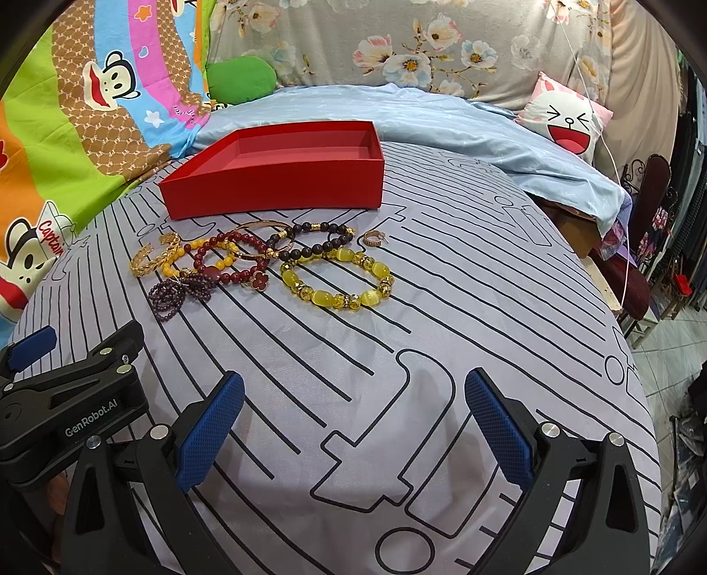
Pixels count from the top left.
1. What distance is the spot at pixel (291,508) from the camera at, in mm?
92 millimeters
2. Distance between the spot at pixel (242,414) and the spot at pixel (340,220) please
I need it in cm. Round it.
19 centimeters
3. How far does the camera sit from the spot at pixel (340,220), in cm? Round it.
25 centimeters
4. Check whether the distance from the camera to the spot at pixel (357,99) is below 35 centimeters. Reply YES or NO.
NO
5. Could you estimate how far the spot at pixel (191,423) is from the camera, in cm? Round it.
7 centimeters
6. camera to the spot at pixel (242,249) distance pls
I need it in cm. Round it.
22 centimeters
